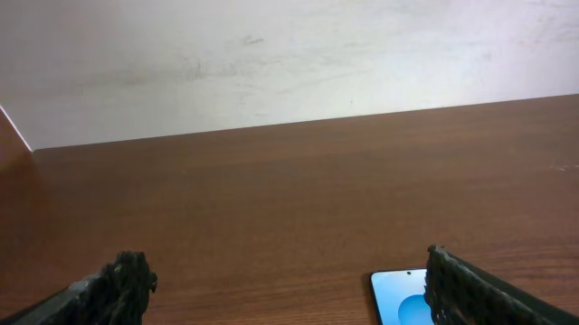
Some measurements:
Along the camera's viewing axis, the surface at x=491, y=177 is 16 in out.
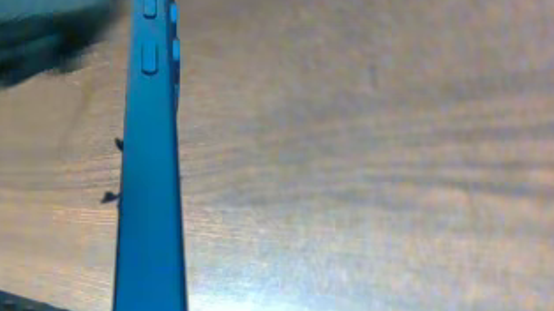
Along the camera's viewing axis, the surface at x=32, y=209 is 17 in out.
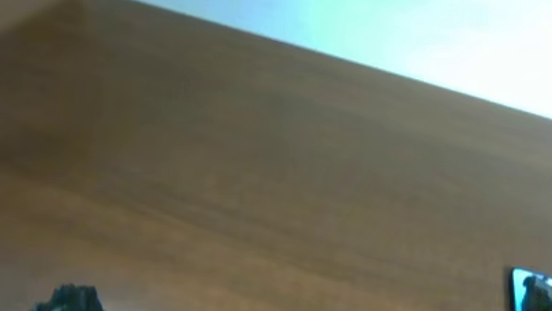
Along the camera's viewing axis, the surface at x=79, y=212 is 17 in out.
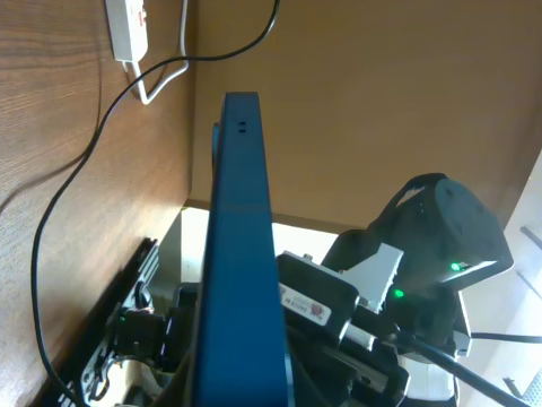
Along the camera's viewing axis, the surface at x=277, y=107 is 33 in out.
